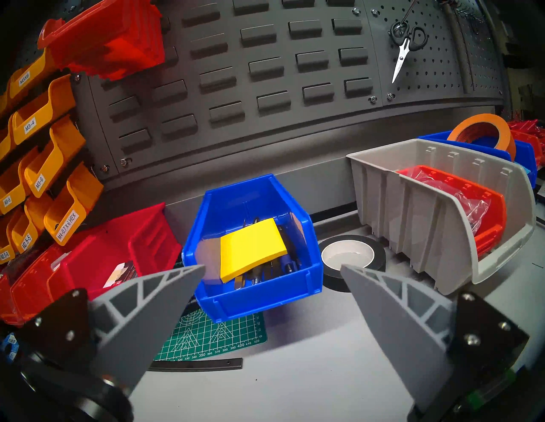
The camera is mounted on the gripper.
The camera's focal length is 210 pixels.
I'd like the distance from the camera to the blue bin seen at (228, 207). Looks like 0.311 metres.
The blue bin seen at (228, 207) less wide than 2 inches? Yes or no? No.
